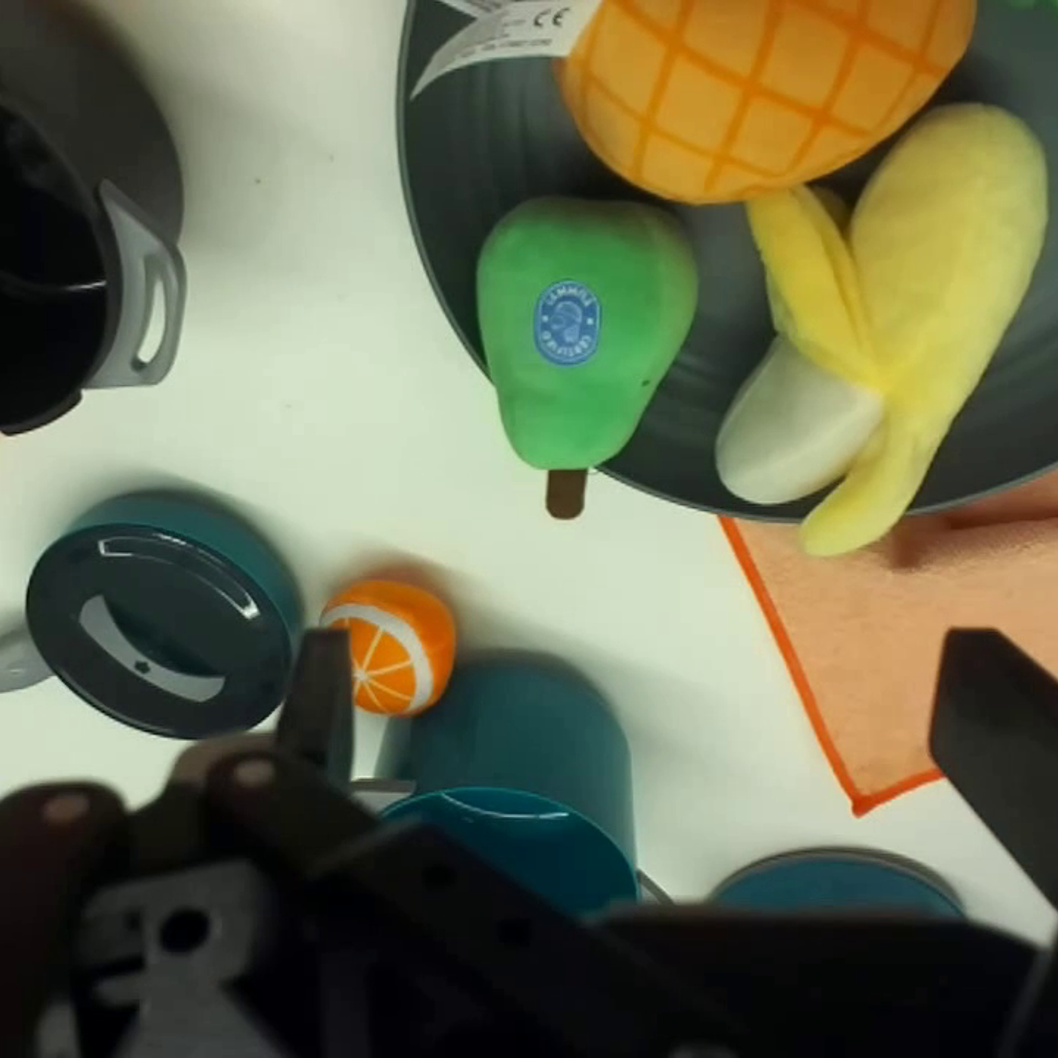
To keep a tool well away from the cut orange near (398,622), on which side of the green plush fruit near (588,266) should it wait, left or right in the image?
right
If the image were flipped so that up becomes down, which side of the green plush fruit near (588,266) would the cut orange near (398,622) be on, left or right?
left
